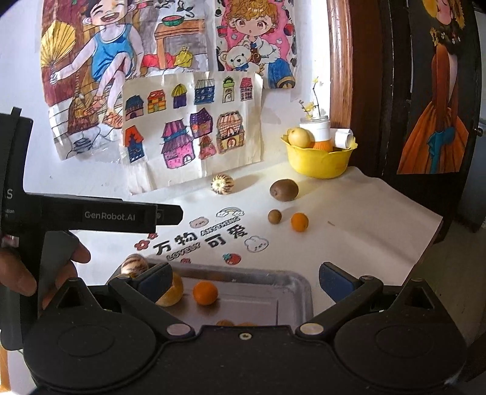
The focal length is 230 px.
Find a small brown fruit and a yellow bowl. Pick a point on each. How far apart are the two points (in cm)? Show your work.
Small brown fruit: at (284, 190), depth ≈ 48.6 cm
Yellow bowl: at (316, 163), depth ≈ 54.3 cm
Gap across the image ≈ 11.8 cm
Depth gap = 54.3 - 48.6 = 5.7 cm
Total distance = sqrt(gap across the image^2 + depth gap^2) = sqrt(11.8^2 + 5.7^2) = 13.1 cm
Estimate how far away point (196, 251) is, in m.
0.390
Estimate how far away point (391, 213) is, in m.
0.445
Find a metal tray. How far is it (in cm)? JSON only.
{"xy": [262, 298], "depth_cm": 30.2}
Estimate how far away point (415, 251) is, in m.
0.340
